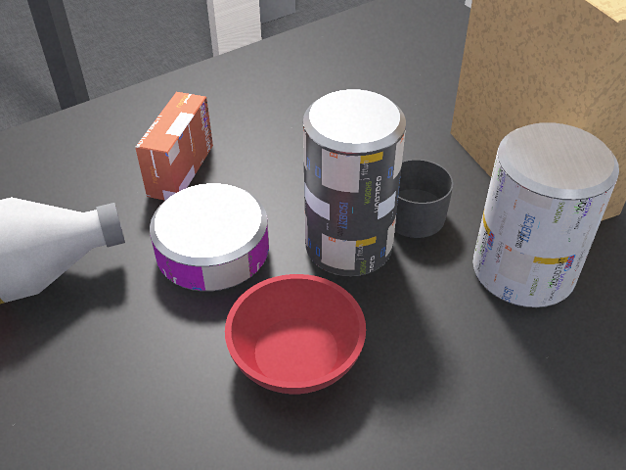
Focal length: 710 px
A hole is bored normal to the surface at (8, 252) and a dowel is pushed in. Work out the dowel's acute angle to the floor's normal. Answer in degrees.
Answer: 50°
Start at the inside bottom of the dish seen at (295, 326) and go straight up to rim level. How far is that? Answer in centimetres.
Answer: 2.6 centimetres
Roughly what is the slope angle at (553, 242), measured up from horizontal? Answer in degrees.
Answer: 90°
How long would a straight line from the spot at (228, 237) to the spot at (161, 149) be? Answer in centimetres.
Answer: 9.7 centimetres
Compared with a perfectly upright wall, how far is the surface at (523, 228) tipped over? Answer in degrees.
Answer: 0°
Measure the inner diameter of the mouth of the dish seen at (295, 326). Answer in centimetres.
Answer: 8.2 centimetres
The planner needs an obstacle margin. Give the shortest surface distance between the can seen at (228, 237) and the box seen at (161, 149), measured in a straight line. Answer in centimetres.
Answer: 2.1 centimetres
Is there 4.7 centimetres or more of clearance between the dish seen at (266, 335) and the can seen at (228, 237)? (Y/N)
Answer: N
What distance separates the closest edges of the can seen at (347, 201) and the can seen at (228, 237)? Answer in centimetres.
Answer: 2.7 centimetres
